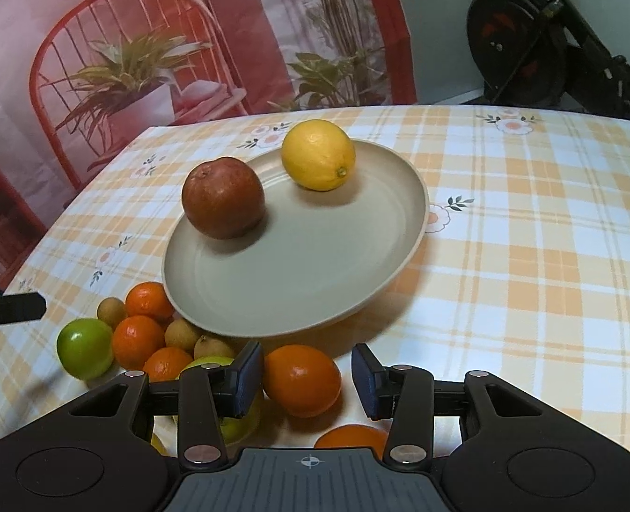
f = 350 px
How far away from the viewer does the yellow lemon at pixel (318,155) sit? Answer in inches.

The camera is 9.9 in from the yellow lemon at pixel (318,155).

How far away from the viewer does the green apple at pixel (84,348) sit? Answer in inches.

The camera is 7.8 in from the green apple at pixel (84,348).

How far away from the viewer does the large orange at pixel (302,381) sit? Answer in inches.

The camera is 5.9 in from the large orange at pixel (302,381).

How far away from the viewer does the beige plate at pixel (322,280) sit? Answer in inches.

The camera is 8.8 in from the beige plate at pixel (322,280).

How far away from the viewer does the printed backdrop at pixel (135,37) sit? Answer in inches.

The camera is 20.1 in from the printed backdrop at pixel (135,37).

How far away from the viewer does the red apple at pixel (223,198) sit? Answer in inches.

The camera is 9.5 in from the red apple at pixel (223,198).

